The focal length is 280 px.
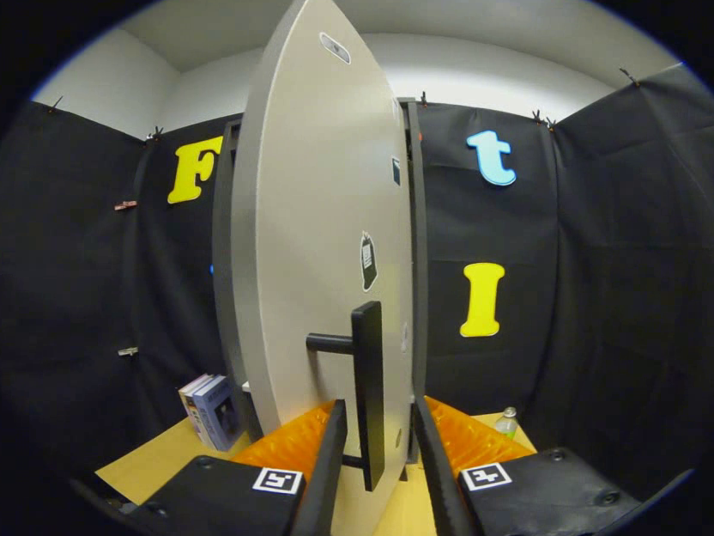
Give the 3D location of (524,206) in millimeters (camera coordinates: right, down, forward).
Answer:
(610, -270, 883)

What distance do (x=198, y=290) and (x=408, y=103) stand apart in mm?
959

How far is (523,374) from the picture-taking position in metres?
0.903

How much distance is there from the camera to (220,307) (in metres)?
0.479

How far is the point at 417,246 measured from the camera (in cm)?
40.4

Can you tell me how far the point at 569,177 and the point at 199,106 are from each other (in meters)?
1.643

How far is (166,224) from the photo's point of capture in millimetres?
946

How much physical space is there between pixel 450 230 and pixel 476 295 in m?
0.276

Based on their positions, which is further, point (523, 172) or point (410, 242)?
point (523, 172)

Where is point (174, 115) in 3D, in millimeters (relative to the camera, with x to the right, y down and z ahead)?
(-938, -890, 980)

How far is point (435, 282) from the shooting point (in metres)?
0.922

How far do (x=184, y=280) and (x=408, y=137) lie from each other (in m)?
0.964

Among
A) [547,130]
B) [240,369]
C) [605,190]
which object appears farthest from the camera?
[547,130]

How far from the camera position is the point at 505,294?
0.903 metres

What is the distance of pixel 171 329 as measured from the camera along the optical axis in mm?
930

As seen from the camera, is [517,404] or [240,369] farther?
[517,404]

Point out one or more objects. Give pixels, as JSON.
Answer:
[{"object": "light wooden table", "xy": [166, 464]}, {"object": "small dark sticker", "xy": [368, 260]}, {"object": "clear bottle", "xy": [507, 422]}]

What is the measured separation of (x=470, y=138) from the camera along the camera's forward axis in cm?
89.0
